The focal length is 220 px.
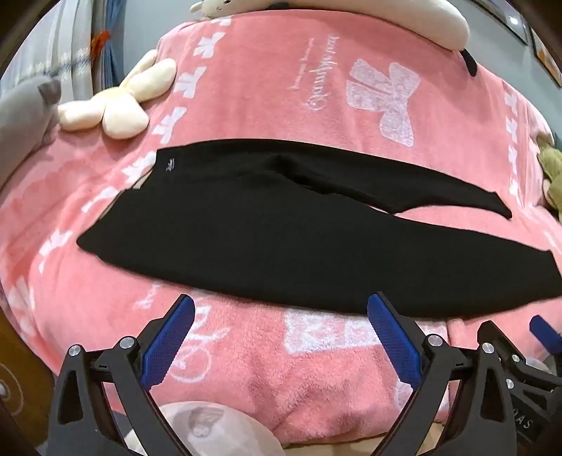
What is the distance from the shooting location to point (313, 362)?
149 millimetres

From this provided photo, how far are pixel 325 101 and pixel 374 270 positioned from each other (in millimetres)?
451

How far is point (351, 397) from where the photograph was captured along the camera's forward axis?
12.8 cm

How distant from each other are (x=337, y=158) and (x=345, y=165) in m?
0.025

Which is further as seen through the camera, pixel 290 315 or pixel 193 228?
pixel 193 228

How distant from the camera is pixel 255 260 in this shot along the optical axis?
0.215m

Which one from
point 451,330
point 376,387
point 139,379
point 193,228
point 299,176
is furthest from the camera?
point 299,176

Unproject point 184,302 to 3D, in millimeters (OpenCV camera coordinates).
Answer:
(-50, 34, 100)

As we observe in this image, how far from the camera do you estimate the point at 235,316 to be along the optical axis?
177mm

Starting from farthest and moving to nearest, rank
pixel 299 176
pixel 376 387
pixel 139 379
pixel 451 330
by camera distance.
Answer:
pixel 299 176
pixel 451 330
pixel 376 387
pixel 139 379

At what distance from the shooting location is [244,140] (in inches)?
17.45

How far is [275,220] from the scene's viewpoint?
26.0 centimetres

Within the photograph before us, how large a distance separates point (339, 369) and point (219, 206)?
232mm

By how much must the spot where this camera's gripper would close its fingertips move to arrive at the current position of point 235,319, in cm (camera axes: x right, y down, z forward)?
(-4.0, 3.7, 4.5)

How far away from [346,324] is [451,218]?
0.308 meters

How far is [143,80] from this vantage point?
0.440 m

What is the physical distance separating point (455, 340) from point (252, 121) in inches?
21.84

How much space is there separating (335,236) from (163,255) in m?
0.197

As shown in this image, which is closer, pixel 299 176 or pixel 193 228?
pixel 193 228

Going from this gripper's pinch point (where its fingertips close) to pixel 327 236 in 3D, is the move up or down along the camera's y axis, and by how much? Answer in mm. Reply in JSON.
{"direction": "up", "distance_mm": 34}

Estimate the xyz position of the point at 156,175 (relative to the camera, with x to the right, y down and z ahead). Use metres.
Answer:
(-0.263, -0.126, 0.389)

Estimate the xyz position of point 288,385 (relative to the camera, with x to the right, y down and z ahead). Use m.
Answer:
(0.004, 0.115, 0.139)

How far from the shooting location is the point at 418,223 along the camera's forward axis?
0.927 feet

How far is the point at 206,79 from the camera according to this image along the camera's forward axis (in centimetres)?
46.5

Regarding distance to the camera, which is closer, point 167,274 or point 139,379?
point 139,379

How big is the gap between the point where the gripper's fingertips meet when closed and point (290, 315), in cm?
5.9

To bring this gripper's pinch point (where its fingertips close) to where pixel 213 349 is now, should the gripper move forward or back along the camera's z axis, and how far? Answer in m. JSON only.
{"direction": "forward", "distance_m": 0.027}
